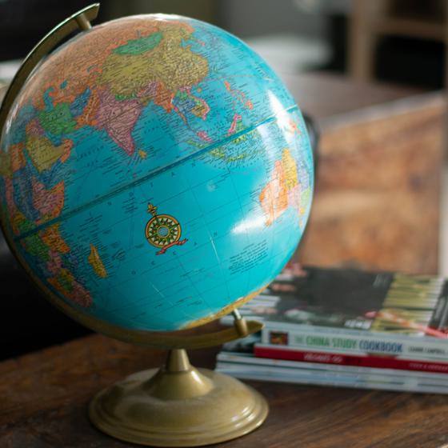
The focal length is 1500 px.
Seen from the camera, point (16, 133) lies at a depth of 5 ft.
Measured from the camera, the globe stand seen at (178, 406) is 5 ft away.
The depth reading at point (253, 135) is 4 ft.
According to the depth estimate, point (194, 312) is 5 ft from the camera.
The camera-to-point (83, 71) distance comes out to 4 ft.
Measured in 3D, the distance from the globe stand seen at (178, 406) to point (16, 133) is 1 ft.
